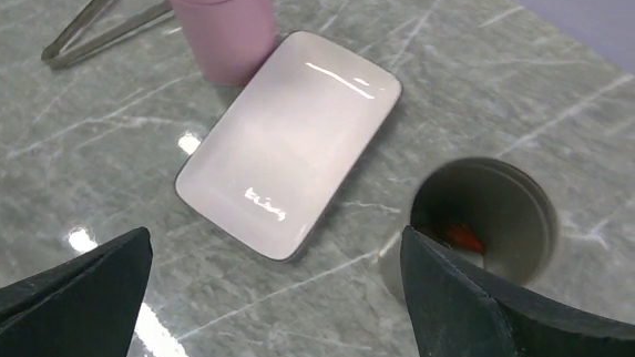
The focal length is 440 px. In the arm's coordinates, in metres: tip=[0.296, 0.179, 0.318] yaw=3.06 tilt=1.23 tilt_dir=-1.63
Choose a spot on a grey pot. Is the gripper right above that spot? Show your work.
Grey pot: pixel (485, 214)
Spot straight below the gripper: (308, 311)
Error right in the picture ≈ 0.162 m
Error up in the picture ≈ 0.078 m
Picture right, in the arm's axes = (cos(yaw), sin(yaw)) = (cos(3.06), sin(3.06)) = (-0.997, 0.082)
Picture up, in the arm's axes = (-sin(yaw), cos(yaw)) = (-0.082, -0.997)
Move = error right × picture right + error up × picture up = 0.162 × (-0.997, 0.082) + 0.078 × (-0.082, -0.997) = (-0.168, -0.064) m
Target = tip + move = (0.296, 0.179) + (-0.168, -0.064) = (0.128, 0.115) m
Length of the move = √((-0.168)² + (-0.064)²) = 0.180 m
Lined up (within 0.02 m)? 0.180 ≥ 0.02, so no
